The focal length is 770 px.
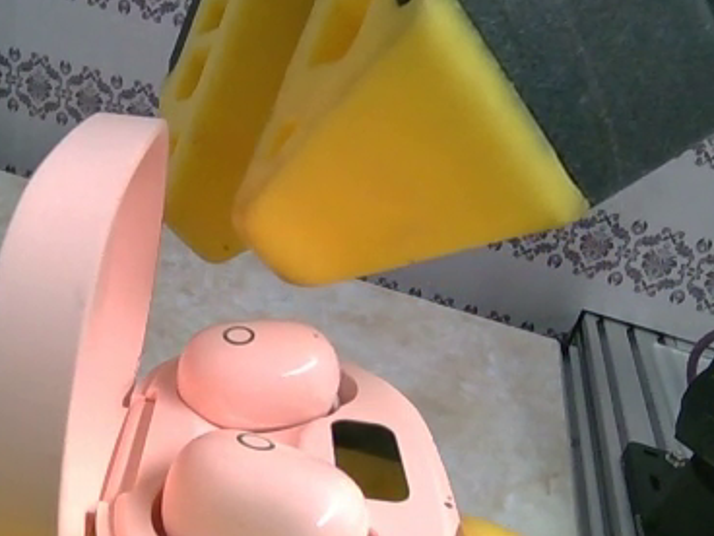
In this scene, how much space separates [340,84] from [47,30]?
782 mm

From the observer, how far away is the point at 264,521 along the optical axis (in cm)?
7.0

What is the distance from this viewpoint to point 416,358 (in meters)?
0.635

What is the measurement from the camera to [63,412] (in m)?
0.061

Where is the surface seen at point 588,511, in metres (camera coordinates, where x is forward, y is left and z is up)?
(0.524, -0.154, -0.163)

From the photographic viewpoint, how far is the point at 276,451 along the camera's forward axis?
76mm

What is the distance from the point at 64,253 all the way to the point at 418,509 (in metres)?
0.048

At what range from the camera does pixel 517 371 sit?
2.150 ft

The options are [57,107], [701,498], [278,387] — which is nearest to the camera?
[278,387]

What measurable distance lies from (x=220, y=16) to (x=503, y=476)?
45.3 cm

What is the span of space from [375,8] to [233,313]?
551mm

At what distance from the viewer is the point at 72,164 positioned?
0.228 ft

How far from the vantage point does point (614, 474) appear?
56.2 centimetres

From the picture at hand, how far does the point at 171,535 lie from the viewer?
0.073 meters

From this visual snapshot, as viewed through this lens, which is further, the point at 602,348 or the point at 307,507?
the point at 602,348

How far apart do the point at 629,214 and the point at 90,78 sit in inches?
21.70

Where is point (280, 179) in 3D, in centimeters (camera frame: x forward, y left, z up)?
(9.2, 0.9, 1.1)

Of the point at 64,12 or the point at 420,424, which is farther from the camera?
the point at 64,12

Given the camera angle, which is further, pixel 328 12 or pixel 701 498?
pixel 701 498

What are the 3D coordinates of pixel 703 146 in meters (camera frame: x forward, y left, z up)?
(0.701, -0.299, 0.105)

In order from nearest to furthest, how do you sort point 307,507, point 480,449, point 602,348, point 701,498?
point 307,507
point 701,498
point 480,449
point 602,348

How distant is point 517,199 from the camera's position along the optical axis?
0.092m

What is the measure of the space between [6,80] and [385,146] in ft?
2.712
